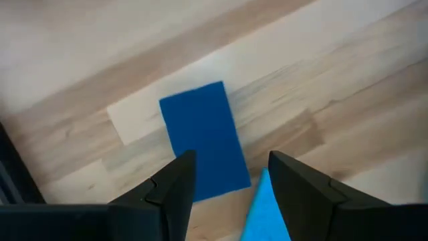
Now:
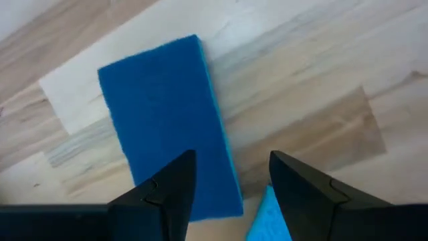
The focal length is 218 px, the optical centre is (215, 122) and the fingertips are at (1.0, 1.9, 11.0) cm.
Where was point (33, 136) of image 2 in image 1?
[94, 148]
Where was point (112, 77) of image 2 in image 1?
[169, 105]
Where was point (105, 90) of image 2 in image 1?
[165, 113]
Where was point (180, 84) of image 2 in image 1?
[212, 108]
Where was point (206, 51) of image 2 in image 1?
[224, 90]
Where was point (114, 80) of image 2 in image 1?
[171, 107]
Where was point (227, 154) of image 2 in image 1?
[240, 148]
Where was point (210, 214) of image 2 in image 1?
[224, 190]
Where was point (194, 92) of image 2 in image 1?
[221, 112]
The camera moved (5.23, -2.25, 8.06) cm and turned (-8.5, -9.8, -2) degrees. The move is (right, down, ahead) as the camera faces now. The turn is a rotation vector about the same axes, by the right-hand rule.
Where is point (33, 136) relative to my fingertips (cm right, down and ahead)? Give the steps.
Same point in image 1: (94, 148)
Lens distortion: small
Corrected for the turn = (94, 148) rotated by (8.5, 9.8, 2) degrees = (139, 111)
Disparity in x = 139 - 33 = 106 px
Pixels from centre = 139 - 215 = -76 px
Depth = (focal length * move right - pixels from centre * move ahead) / disparity = (218 * 5.23 - (-76) * 8.06) / 106 = (1140.14 - (-612.56)) / 106 = 1752.7 / 106 = 16.5 cm
Right of the camera: about -14.0 cm
Down from the camera: about 1.1 cm
From the fingertips = (right, down, depth) - fingertips = (-14.0, 1.1, 16.5) - (1.0, 1.9, 11.0) = (-15.0, -0.8, 5.5) cm
Would closing now pinch that exact spot? no
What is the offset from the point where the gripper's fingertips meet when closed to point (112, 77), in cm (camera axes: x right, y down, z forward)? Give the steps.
Same point in image 1: (169, 105)
Lens distortion: small
Corrected for the turn = (169, 105) rotated by (8.5, 9.8, 2) degrees = (208, 72)
Disparity in x = 208 - 112 = 96 px
Pixels from centre = 208 - 215 = -7 px
Depth = (focal length * move right - pixels from centre * move ahead) / disparity = (218 * 5.23 - (-7) * 8.06) / 96 = (1140.14 - (-56.42)) / 96 = 1196.56 / 96 = 12.5 cm
Right of the camera = (x - centre x) * depth / focal length = (112 - 215) * 12.5 / 218 = -5.9 cm
Down from the camera = (y - centre y) * depth / focal length = (77 - 122) * 12.5 / 218 = -2.6 cm
From the fingertips = (right, down, depth) - fingertips = (-5.9, -2.6, 12.5) - (1.0, 1.9, 11.0) = (-6.9, -4.5, 1.5) cm
Would closing now pinch that exact spot? no
